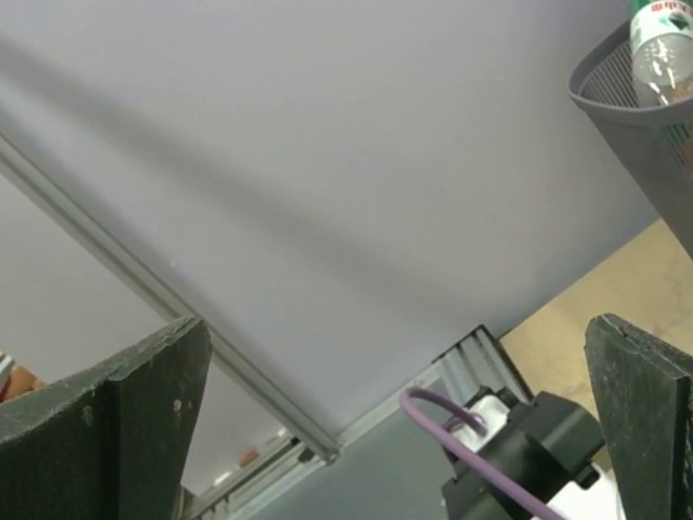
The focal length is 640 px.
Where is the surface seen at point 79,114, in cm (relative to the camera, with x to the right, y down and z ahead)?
(-31.9, -17.4, 79.4)

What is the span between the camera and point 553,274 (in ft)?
3.120

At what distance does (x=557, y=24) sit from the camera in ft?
2.652

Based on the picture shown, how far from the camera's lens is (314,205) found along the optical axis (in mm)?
872

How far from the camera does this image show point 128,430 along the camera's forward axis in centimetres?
10.9

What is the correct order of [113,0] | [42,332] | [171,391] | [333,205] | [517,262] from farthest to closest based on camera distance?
[42,332]
[517,262]
[333,205]
[113,0]
[171,391]

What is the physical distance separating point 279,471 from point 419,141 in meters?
0.586

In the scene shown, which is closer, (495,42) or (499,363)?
(495,42)

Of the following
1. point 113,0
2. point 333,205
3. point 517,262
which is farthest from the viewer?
point 517,262

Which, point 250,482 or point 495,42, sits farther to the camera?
point 250,482

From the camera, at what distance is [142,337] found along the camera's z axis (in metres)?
1.049

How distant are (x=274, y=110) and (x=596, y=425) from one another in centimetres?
61.3

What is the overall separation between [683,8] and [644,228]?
1.375ft

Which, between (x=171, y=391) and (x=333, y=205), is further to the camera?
(x=333, y=205)

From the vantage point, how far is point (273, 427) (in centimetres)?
119.9

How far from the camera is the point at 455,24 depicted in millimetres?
795

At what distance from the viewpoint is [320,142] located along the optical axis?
2.746 feet

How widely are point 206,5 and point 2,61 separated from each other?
24.2cm

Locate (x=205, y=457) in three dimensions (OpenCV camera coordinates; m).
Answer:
(-0.261, 0.368, 1.221)

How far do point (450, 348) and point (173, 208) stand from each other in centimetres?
45.6

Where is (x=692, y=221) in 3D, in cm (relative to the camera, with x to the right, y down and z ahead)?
(35.3, -3.9, 62.3)

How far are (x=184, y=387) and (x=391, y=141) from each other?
0.740 m

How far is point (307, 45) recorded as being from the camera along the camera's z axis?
2.580 ft
